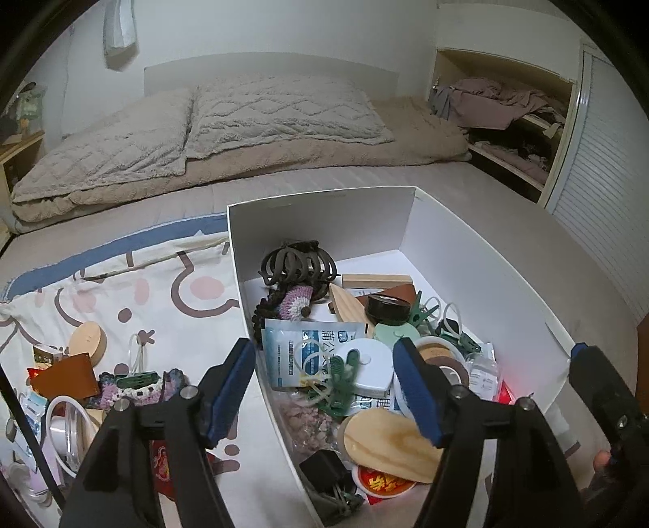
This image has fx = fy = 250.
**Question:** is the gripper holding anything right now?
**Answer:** No, the jaws are open over the clutter and don't seem to be gripping anything.

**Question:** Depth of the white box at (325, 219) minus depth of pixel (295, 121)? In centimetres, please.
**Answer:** -32.6 centimetres

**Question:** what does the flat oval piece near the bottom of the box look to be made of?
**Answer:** Light-coloured wood

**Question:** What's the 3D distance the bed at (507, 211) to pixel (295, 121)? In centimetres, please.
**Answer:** 72.2 centimetres

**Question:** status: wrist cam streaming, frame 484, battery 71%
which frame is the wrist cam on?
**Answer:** The wrist cam is on frame 484.

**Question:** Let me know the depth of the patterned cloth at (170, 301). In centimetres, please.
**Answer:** 27.7 centimetres

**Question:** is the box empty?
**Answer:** No, it's full of small items

